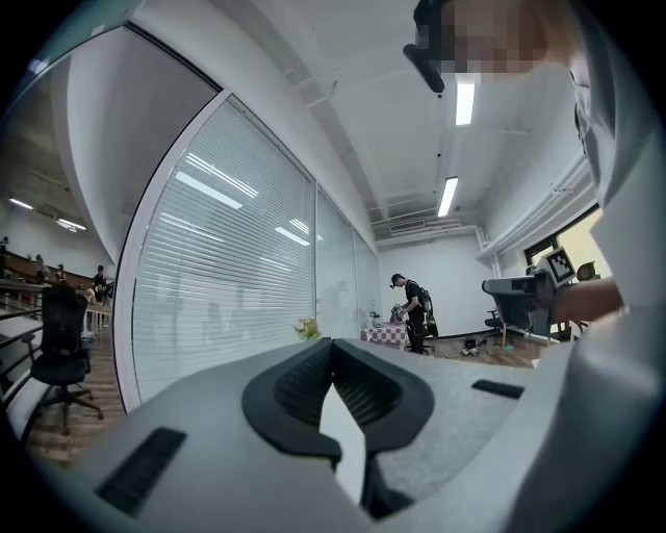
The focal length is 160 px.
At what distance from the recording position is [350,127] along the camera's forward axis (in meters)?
1.70

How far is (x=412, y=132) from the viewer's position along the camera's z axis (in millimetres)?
1761

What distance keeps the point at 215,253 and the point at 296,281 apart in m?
0.56

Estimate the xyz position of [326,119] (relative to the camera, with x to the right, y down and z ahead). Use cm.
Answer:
(-7.2, -200.7, 168.5)

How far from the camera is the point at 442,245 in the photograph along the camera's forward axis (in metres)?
3.82

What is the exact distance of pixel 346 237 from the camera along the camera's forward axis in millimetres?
2075

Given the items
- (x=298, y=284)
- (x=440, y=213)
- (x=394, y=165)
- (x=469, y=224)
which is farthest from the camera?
(x=469, y=224)

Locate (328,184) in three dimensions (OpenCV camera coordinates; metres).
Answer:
(-0.038, -0.948, 1.715)

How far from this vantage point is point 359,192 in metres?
3.16

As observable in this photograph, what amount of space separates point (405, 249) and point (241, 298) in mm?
4415

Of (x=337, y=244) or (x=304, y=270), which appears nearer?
(x=304, y=270)

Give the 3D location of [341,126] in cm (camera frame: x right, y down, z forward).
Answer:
(13.8, -188.0, 170.6)

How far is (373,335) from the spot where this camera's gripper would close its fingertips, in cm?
236.7

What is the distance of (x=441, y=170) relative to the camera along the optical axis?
2.30m

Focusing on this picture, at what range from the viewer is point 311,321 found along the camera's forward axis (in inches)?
27.60

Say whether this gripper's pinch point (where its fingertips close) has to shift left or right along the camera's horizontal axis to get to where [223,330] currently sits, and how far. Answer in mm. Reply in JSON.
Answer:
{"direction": "left", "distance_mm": 455}

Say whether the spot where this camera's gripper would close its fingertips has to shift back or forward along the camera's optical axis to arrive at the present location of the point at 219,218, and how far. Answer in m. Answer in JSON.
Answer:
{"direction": "forward", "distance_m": 0.484}

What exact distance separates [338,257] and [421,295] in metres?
1.47

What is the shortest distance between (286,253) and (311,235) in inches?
14.50

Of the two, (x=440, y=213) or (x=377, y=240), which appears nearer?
(x=440, y=213)

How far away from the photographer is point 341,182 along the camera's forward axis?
2210 mm

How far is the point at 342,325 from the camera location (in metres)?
1.62

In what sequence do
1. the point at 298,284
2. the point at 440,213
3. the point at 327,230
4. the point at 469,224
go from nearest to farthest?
the point at 298,284, the point at 327,230, the point at 440,213, the point at 469,224

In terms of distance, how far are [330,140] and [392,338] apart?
121.08 inches

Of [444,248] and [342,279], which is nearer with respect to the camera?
[342,279]

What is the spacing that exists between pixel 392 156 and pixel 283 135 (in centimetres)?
202.1

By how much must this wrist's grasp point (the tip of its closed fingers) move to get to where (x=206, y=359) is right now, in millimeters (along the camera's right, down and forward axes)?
(-482, 303, 341)
